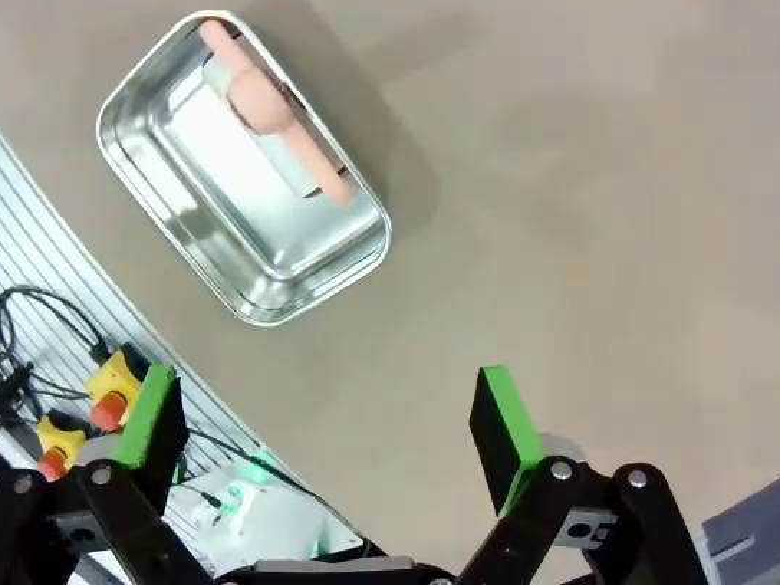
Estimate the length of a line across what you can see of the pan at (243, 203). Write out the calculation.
Real size ≈ 18.7 cm
Opposite edges: (146, 54), (337, 292)
Apparent size = √((337 - 146)² + (292 - 54)²) = 305 px
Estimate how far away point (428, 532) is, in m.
0.482
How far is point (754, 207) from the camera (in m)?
0.299
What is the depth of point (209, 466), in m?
0.705
